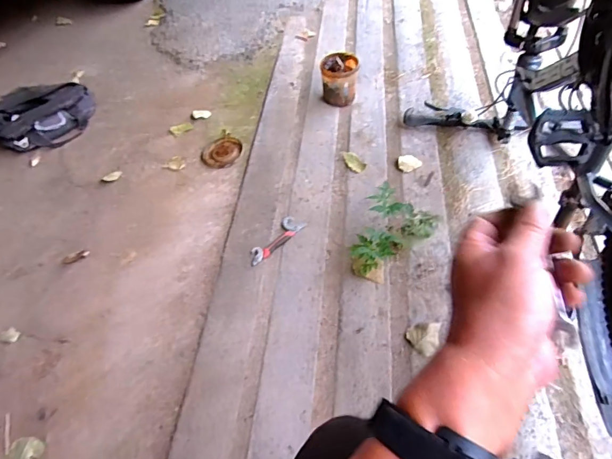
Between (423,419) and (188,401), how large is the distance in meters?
0.69

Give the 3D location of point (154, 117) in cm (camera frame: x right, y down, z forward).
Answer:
(-51.7, -38.1, 137.6)

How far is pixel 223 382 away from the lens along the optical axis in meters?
0.83

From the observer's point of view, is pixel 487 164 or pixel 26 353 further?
pixel 487 164

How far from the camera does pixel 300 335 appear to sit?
87.7 centimetres

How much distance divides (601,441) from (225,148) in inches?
44.81

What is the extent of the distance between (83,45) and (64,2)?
1.170 ft

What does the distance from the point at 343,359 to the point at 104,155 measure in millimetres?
995

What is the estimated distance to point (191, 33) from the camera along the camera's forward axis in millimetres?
1637

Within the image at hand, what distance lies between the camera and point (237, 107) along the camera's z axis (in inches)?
54.57

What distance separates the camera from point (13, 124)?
128.4 cm

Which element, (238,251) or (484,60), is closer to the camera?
(238,251)

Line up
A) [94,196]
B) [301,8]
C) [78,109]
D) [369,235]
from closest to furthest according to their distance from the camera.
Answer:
[369,235]
[94,196]
[78,109]
[301,8]

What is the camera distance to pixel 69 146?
4.309 feet

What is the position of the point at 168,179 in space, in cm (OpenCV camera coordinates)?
(-41.8, -15.1, 122.4)

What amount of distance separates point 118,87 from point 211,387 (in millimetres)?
1202

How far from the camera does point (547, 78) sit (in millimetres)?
878

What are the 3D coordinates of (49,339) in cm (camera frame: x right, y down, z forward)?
(-59.4, 25.6, 93.3)

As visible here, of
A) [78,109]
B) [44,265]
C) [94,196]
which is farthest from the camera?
[78,109]

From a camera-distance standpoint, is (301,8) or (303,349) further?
(301,8)

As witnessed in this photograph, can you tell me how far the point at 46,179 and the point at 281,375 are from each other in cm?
96.3

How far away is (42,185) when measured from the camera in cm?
122.1

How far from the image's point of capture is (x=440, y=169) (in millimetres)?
1155
